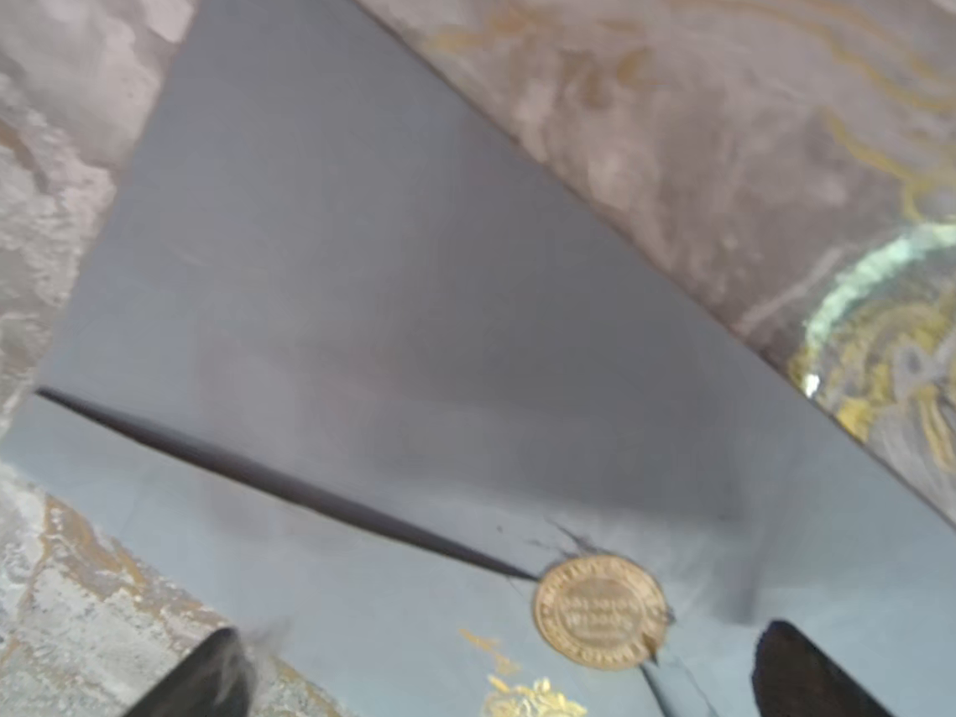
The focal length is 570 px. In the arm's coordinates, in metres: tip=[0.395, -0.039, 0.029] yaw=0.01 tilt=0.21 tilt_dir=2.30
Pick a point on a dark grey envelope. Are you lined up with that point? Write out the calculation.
Dark grey envelope: pixel (401, 316)
Where the gripper would land: (515, 577)
Offset right in the picture ≈ -0.020 m
Offset up in the picture ≈ 0.049 m
Picture right, in the arm's axes = (cos(yaw), sin(yaw)) = (cos(0.01), sin(0.01)) = (1.000, 0.010)
Picture up, in the arm's axes = (-sin(yaw), cos(yaw)) = (-0.010, 1.000)
Move = offset right × picture right + offset up × picture up = -0.020 × (1.000, 0.010) + 0.049 × (-0.010, 1.000) = (-0.020, 0.049) m
Target = tip + move = (0.395, -0.039) + (-0.020, 0.049) = (0.375, 0.010) m
Distance to move = √((-0.020)² + 0.049²) = 0.053 m
Lined up (within 0.02 m)? 0.053 ≥ 0.02, so no
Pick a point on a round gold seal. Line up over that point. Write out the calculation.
Round gold seal: pixel (603, 614)
Where the gripper would land: (515, 577)
Offset right in the picture ≈ 0.017 m
Offset up in the picture ≈ -0.006 m
Picture right, in the arm's axes = (cos(yaw), sin(yaw)) = (cos(0.01), sin(0.01)) = (1.000, 0.010)
Picture up, in the arm's axes = (-sin(yaw), cos(yaw)) = (-0.010, 1.000)
Move = offset right × picture right + offset up × picture up = 0.017 × (1.000, 0.010) + (-0.006) × (-0.010, 1.000) = (0.017, -0.006) m
Target = tip + move = (0.395, -0.039) + (0.017, -0.006) = (0.412, -0.045) m
Distance to move = √(0.017² + (-0.006)²) = 0.018 m
Lined up before moving (within 0.02 m)? 0.018 < 0.02, so yes
